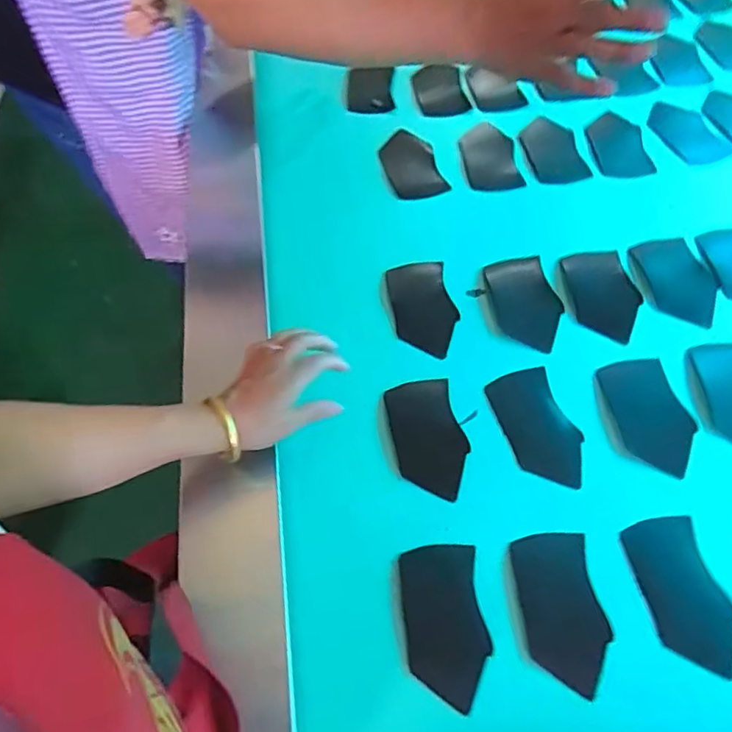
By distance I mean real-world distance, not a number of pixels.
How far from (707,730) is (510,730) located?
15.7cm

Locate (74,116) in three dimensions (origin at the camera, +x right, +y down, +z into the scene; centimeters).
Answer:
(-39.6, -33.8, 80.5)

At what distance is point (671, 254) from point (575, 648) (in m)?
0.49

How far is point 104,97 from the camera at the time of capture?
78.5 centimetres

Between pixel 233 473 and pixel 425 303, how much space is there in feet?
0.96

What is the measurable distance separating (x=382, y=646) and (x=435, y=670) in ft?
0.16

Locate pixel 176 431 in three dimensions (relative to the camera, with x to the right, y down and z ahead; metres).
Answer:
(-0.159, 0.055, 0.491)

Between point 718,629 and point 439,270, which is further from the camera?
point 439,270

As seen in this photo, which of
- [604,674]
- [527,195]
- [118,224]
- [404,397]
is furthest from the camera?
[118,224]

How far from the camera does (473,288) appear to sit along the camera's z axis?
715 millimetres

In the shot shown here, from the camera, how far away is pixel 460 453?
0.59 meters

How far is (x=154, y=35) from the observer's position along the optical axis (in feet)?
2.45

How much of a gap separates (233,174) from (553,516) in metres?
0.68

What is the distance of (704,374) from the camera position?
64.9 centimetres

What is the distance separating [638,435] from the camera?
614 mm

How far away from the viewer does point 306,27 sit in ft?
1.88

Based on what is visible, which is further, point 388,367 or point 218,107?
point 218,107

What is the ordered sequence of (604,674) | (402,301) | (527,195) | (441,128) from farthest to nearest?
(441,128) → (527,195) → (402,301) → (604,674)

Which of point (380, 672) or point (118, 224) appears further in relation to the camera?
point (118, 224)

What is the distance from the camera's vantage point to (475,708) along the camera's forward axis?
0.48 m

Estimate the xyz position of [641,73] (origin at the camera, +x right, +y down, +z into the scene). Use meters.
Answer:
(0.427, -0.452, 0.916)

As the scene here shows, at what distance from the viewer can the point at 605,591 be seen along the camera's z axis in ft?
1.74

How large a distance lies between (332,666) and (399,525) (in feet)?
0.45
